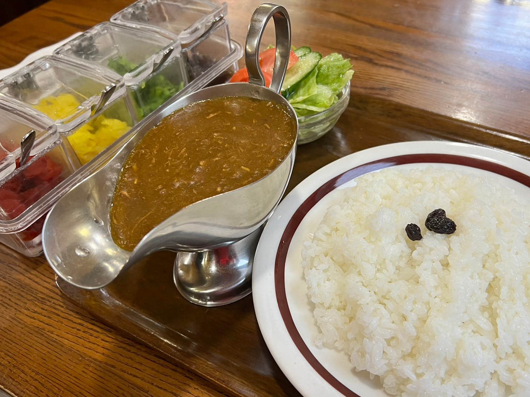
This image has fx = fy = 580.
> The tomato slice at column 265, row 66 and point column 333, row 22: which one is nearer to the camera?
the tomato slice at column 265, row 66
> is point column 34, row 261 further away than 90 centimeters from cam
no
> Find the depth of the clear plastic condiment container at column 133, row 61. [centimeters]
around 47.5 centimeters
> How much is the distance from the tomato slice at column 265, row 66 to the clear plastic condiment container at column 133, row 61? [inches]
around 4.4 inches
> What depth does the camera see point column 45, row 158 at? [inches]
around 15.6 inches
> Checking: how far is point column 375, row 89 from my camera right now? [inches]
around 19.7 inches
